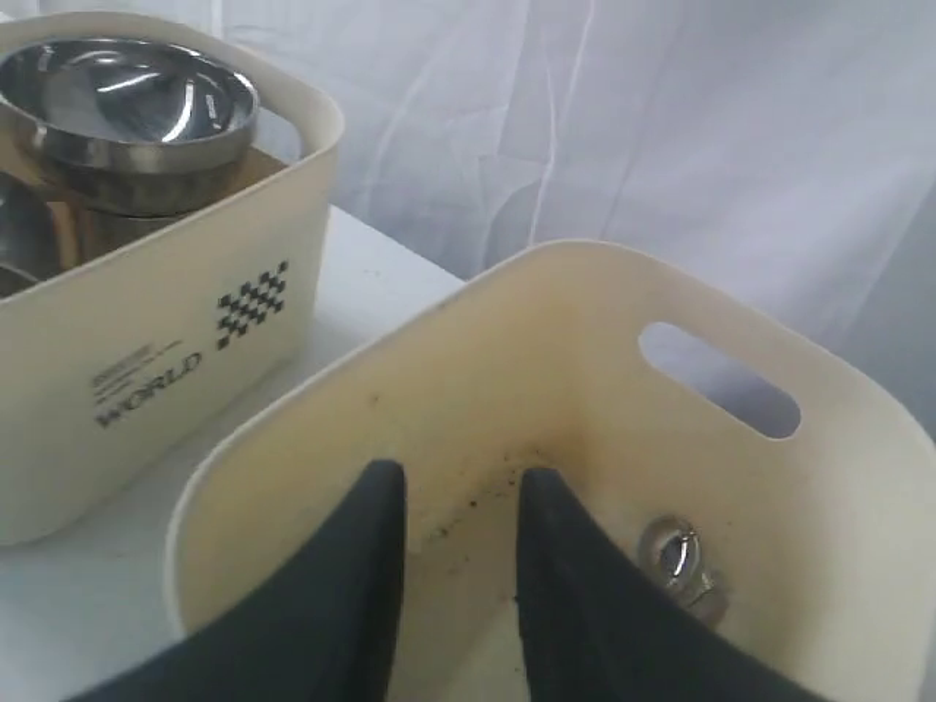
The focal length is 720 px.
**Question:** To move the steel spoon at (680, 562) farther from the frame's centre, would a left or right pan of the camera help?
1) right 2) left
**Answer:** 2) left

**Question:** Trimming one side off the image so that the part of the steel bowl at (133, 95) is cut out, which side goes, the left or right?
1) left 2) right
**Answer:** 1) left

